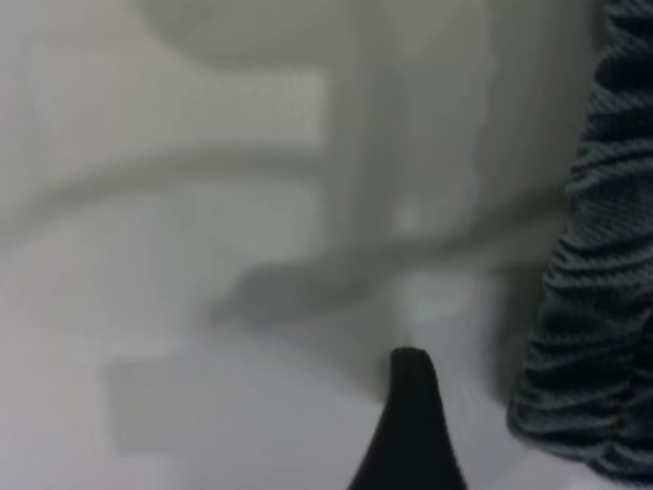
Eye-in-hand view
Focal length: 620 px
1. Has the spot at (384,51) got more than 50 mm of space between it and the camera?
Yes
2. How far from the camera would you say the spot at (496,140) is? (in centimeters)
11.9 cm
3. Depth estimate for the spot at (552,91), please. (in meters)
0.118 m
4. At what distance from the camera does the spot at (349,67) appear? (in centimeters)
11.4 cm
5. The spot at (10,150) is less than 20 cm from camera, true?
Yes
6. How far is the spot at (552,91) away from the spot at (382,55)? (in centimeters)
3.3 cm
